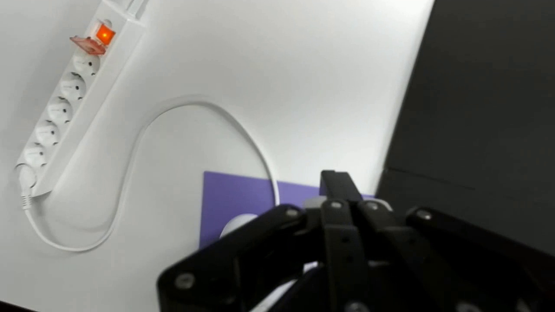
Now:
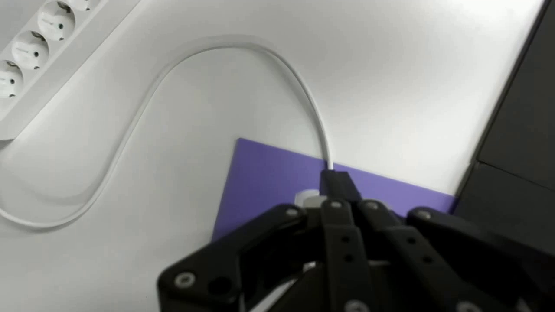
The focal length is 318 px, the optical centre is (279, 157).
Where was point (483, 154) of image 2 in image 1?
[391, 162]
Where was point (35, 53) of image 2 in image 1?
[52, 133]
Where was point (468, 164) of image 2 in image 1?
[381, 170]
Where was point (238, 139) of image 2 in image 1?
[205, 172]
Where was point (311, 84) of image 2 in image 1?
[251, 124]
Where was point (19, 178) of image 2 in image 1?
[60, 217]
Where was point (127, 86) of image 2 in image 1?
[119, 143]
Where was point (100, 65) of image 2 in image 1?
[98, 130]
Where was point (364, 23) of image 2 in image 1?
[283, 72]
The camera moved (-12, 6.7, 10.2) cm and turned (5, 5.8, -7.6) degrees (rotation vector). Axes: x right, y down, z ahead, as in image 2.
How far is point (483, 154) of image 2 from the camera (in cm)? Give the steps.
Match in image 1: (391, 162)
Lens distortion: small
Corrected for the turn = (391, 162) rotated by (-5, -5.8, 7.6) degrees = (353, 202)
Disparity in x = 353 - 483 = -130 px
Pixels from centre = 353 - 279 = 74 px
Depth = (focal length * move right - pixels from centre * move ahead) / disparity = (318 * (-12) - 74 * 10.2) / (-130) = (-3816 - 754.8) / (-130) = -4570.8 / (-130) = 35.2 cm
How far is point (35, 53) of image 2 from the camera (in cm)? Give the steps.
Match in image 1: (52, 133)
Lens distortion: small
Corrected for the turn = (52, 133) rotated by (-5, -5.8, 7.6) degrees = (5, 126)
Disparity in y = 126 - 53 = 73 px
Pixels from centre = 126 - 157 = -31 px
Depth = (focal length * move down - pixels from centre * move ahead) / disparity = (318 * 6.7 - (-31) * 10.2) / 73 = (2130.6 - (-316.2)) / 73 = 2446.8 / 73 = 33.5 cm
